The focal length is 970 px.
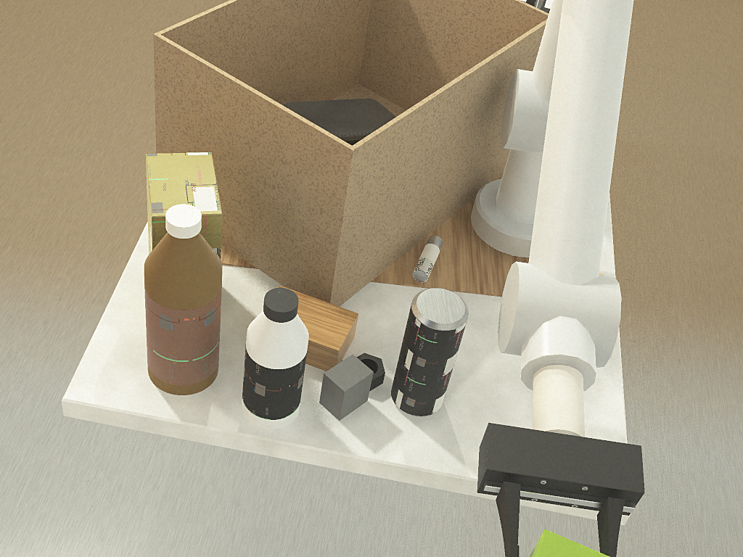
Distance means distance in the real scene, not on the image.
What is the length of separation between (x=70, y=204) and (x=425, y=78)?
146.4 centimetres

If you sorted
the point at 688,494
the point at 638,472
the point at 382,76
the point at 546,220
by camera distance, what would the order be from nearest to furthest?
the point at 638,472, the point at 546,220, the point at 382,76, the point at 688,494

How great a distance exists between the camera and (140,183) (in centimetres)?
257.7

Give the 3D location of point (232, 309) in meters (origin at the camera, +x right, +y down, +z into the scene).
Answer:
(-0.147, 0.033, 1.029)

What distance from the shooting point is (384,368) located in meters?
0.975

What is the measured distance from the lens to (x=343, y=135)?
112.7 centimetres

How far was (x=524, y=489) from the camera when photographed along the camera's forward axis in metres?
0.791

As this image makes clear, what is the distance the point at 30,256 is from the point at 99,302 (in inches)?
9.05

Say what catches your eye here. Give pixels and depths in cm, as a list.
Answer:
- phone [345,116]: 116.9 cm
- bottle [275,362]: 85.6 cm

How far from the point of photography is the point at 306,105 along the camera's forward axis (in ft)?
3.785

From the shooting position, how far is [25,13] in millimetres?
3097

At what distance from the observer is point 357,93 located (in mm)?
1346

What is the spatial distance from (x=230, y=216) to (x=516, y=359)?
1.131 ft

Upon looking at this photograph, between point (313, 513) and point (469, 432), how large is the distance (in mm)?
1045

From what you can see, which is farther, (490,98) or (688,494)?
(688,494)

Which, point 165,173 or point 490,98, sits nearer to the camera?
point 165,173

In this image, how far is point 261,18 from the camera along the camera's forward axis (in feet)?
3.622

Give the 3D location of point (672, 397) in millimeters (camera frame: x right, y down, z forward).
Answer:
(710, 279, 2283)
